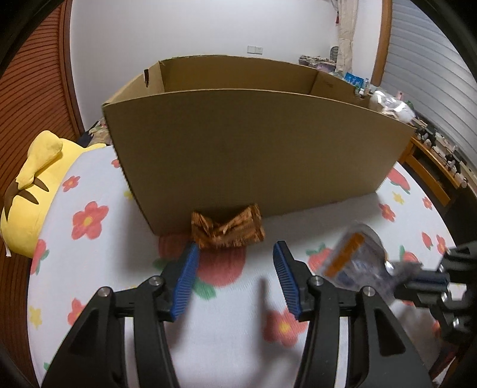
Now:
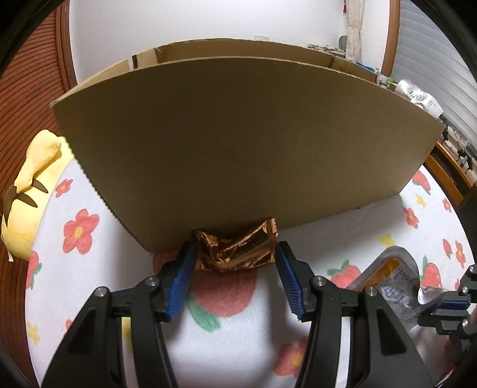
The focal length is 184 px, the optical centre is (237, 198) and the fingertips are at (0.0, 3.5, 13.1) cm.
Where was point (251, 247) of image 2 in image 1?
[239, 227]
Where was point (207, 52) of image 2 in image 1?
[205, 70]
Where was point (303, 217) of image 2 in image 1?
[285, 207]
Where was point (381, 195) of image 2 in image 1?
[357, 192]
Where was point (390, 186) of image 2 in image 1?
[366, 185]
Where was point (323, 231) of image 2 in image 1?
[302, 220]
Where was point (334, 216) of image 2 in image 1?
[312, 208]
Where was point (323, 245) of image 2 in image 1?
[302, 231]
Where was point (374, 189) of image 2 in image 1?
[350, 187]
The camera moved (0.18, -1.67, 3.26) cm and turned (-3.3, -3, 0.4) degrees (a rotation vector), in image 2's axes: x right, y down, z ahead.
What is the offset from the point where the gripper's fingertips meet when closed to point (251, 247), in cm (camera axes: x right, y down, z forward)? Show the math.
Same point in image 1: (239, 227)
Lens distortion: small
With the camera's turn undone = (239, 227) rotated by (3.3, 3, -0.4) degrees = (249, 216)
Parallax in y = 216 - 247 = -31 px
Pixels from centre = 216 - 198 = 18 px
Depth = (focal length * move down - pixels from centre * move ahead) / parallax = (184 * (-1.67) - 18 * 3.26) / (-31) = (-307.28 - 58.68) / (-31) = -365.96 / (-31) = 11.8 cm
Right of the camera ≈ 0.9 cm
Down from the camera ≈ 3.3 cm
Offset = (right, down, depth) - fingertips = (0.9, 3.3, 11.8) - (0.0, 3.5, 13.1) = (0.9, -0.2, -1.3) cm
Would closing now pinch that exact spot? yes
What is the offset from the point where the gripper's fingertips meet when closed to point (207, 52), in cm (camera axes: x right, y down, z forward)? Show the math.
Same point in image 1: (205, 70)
Lens distortion: too large to triangulate
Depth by eye ≈ 19.9 cm
Right of the camera ≈ -4.2 cm
Down from the camera ≈ -20.8 cm
Offset = (right, down, depth) - fingertips = (-4.2, -20.8, 19.9) - (0.0, 3.5, 13.1) = (-4.2, -24.3, 6.8) cm
Would closing now pinch that exact spot? no
